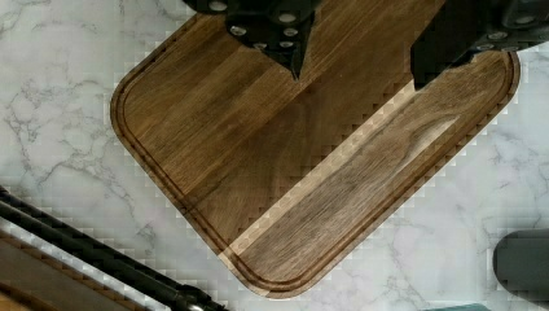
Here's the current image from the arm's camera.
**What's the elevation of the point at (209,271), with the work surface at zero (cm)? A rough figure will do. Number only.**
0

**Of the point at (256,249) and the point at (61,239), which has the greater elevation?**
point at (61,239)

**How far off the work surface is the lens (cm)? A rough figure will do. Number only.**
45

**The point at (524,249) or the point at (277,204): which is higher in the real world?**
point at (524,249)

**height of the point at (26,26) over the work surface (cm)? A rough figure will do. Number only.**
0

